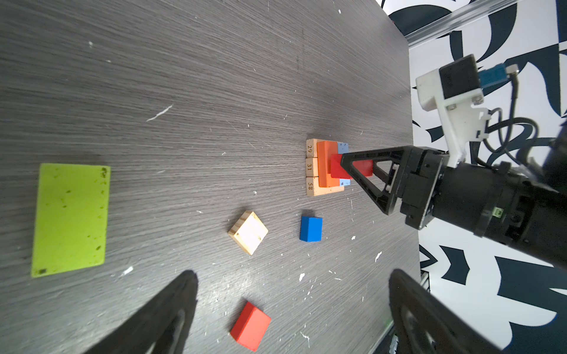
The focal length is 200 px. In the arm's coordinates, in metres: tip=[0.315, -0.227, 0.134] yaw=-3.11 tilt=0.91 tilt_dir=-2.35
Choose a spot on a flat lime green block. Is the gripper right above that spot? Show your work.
Flat lime green block: pixel (70, 219)
Where the gripper would land: (199, 240)
Error right in the image ≈ -0.081 m
Error up in the image ≈ 0.027 m
Image right, in the arm's axes = (cos(yaw), sin(yaw)) = (cos(-3.11), sin(-3.11)) = (-1.000, -0.032)
Image up, in the arm's axes = (-sin(yaw), cos(yaw)) = (0.032, -1.000)
Move = error right · image right + error up · image up = -0.081 · (-1.000, -0.032) + 0.027 · (0.032, -1.000) = (0.082, -0.024) m
New position = tip + move = (0.315, -0.227) + (0.082, -0.024) = (0.397, -0.251) m
Length of the move = √(0.082² + (-0.024)²) = 0.085 m
Lined up (within 0.02 m)? 0.085 ≥ 0.02, so no
